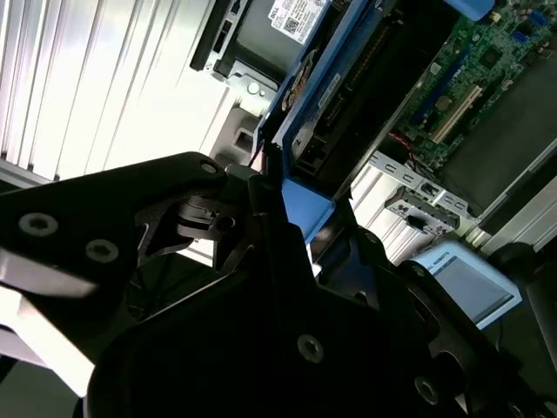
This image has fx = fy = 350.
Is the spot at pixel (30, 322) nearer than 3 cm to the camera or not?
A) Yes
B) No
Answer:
B
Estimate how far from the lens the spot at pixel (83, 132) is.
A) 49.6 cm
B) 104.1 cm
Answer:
A
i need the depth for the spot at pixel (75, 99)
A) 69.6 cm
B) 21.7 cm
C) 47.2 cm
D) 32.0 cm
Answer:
C
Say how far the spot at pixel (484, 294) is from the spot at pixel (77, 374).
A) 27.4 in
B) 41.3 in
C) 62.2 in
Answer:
A
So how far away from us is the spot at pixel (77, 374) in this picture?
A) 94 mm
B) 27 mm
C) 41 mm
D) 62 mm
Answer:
D
